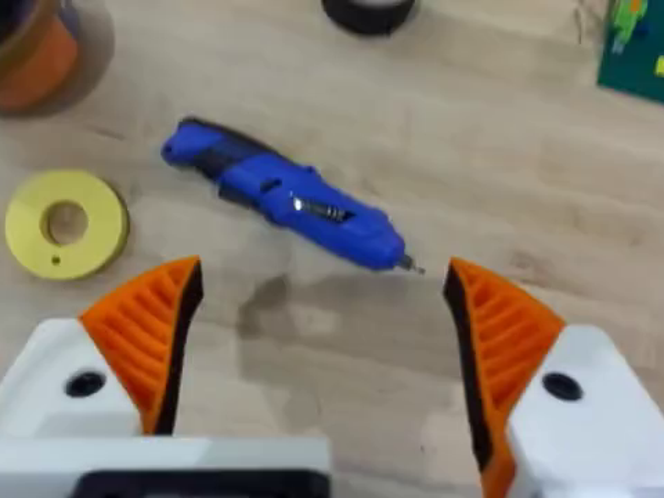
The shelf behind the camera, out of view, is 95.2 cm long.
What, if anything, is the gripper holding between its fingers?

The gripper isn't holding anything.

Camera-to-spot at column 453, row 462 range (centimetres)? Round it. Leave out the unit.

41

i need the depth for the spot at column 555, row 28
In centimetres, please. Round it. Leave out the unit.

47

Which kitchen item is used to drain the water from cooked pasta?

A colander

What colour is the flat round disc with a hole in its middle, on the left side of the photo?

The disc is yellow.

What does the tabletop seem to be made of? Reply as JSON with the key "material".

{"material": "wood"}

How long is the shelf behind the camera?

The shelf is 95.2 cm long.

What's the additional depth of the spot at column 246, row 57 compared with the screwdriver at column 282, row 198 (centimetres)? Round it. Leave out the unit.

6

